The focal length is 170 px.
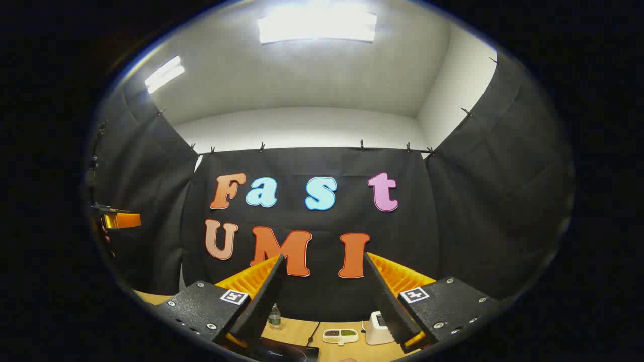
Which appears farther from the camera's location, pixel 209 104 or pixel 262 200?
pixel 209 104

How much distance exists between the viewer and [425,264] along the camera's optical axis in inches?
25.85

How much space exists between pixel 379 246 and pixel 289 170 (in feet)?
2.442

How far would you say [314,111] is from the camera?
7.382ft

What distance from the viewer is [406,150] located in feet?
3.473

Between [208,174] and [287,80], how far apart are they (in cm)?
180.4

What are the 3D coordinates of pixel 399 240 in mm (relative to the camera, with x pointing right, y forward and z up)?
(416, 761, -345)

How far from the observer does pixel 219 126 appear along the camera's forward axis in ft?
7.071

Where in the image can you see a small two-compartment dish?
(340, 335)

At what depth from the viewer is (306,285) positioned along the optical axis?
2.247 feet

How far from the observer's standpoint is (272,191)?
0.933 metres

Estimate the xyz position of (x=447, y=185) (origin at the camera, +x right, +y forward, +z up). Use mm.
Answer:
(780, 787, -10)

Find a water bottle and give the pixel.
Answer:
(274, 317)

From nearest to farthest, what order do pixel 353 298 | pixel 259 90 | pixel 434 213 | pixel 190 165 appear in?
pixel 353 298
pixel 434 213
pixel 190 165
pixel 259 90

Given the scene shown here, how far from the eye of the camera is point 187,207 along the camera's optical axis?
34.60 inches

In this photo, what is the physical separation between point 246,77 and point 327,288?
109.86 inches

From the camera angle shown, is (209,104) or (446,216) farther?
(209,104)

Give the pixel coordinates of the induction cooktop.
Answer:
[289, 352]

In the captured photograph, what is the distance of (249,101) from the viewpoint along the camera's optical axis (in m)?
2.115

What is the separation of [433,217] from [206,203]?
4.885 ft
